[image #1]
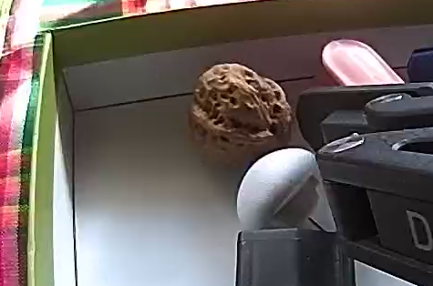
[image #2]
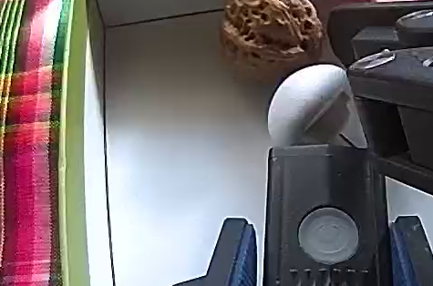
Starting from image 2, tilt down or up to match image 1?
up

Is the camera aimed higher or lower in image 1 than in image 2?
higher

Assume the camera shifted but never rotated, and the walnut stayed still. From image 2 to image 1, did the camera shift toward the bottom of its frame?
no

